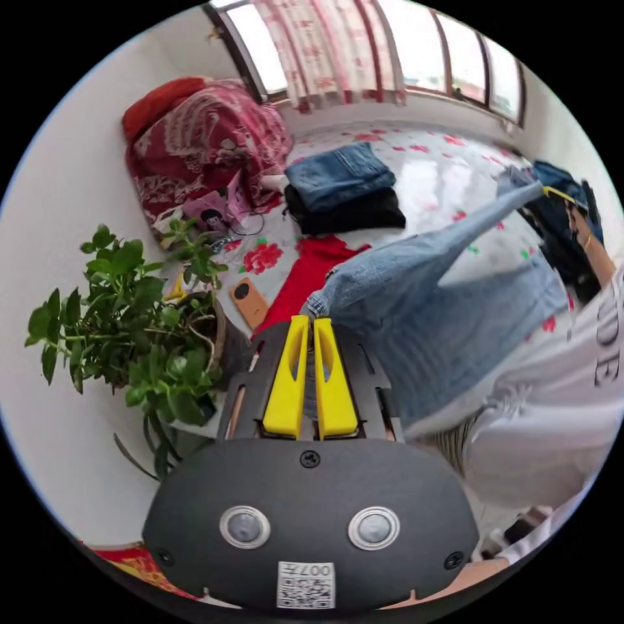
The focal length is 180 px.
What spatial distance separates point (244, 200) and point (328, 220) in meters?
0.476

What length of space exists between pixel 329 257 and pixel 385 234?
0.703ft

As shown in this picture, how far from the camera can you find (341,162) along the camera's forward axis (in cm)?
46.2

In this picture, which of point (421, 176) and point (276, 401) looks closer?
point (276, 401)

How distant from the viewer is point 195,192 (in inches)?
24.78

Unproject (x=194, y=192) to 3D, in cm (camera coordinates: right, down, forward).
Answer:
(-56.1, -58.8, 62.7)

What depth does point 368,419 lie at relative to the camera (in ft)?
0.206

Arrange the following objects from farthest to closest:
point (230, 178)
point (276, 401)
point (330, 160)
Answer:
point (230, 178) → point (330, 160) → point (276, 401)

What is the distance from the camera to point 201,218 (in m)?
0.658

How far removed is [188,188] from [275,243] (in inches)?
22.25

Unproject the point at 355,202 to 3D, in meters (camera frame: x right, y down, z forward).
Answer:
(0.129, -0.361, 0.502)

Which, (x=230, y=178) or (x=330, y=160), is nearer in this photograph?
(x=330, y=160)

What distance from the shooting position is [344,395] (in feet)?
0.238

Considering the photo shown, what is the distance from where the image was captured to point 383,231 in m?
0.544

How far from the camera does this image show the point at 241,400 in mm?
70

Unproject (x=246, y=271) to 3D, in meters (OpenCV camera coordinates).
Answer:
(-0.237, -0.162, 0.605)

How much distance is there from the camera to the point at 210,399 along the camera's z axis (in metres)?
0.423

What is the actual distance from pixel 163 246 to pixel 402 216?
1.083m

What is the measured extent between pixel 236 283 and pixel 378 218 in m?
0.527

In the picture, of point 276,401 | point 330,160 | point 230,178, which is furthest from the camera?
point 230,178

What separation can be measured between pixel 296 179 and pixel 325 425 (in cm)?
66.1

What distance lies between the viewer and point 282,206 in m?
0.719
